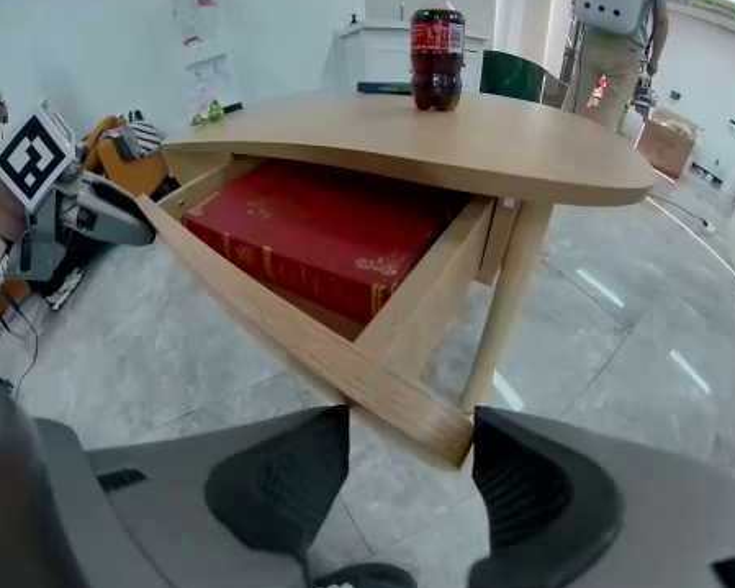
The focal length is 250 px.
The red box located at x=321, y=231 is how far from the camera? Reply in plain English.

The red box located at x=321, y=231 appears at a camera distance of 7.3 inches.

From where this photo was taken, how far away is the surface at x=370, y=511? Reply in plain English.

From the viewpoint of this photo, the surface at x=370, y=511 is 13.7 inches away.

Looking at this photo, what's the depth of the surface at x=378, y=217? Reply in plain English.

Seen from the camera, the surface at x=378, y=217 lies at a depth of 7.7 inches.

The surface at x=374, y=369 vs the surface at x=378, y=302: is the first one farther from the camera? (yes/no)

No

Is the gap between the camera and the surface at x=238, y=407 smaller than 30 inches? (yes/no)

Yes

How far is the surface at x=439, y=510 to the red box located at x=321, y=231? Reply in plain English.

The 3D distance between the surface at x=439, y=510 and the red box located at x=321, y=231 comes to 18.2 inches.

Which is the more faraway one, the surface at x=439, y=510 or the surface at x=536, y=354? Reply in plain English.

As for the surface at x=439, y=510 and the surface at x=536, y=354, the farther away is the surface at x=536, y=354.

